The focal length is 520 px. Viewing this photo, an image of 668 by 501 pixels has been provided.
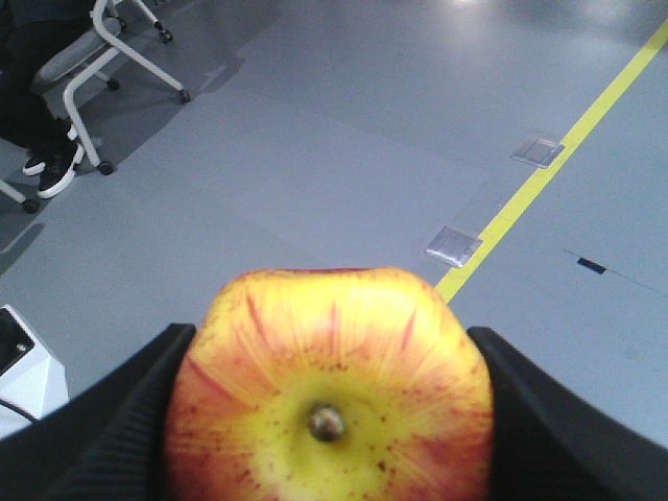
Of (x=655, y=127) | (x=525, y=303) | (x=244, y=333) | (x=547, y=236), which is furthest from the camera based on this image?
(x=655, y=127)

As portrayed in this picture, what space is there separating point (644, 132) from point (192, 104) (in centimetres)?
180.2

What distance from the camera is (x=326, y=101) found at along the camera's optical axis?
212.9cm

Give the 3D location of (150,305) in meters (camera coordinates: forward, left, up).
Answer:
(1.596, 0.564, -0.223)

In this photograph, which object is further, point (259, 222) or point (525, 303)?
point (259, 222)

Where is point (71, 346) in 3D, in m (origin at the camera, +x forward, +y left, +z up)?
(1.565, 0.790, -0.341)

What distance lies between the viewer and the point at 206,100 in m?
2.365

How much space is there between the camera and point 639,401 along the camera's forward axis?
3.541ft

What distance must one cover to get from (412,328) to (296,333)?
2.3 centimetres

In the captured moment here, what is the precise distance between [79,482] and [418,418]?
2.26 inches

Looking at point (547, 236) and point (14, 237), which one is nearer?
point (547, 236)

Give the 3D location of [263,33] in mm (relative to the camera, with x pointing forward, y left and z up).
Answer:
(2700, 366, 1040)

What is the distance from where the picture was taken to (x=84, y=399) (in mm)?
87

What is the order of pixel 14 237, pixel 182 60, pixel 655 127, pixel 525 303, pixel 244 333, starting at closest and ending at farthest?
pixel 244 333
pixel 525 303
pixel 655 127
pixel 14 237
pixel 182 60

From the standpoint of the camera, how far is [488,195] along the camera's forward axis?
1563 mm

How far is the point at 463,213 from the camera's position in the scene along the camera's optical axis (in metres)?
1.539

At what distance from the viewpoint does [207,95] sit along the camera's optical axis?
239.9 cm

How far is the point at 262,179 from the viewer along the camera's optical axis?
188.2 centimetres

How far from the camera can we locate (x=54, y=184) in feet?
6.910

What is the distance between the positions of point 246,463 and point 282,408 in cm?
1.1

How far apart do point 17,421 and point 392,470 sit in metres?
0.604

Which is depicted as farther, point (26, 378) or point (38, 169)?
point (38, 169)

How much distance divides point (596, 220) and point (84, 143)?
1856 millimetres
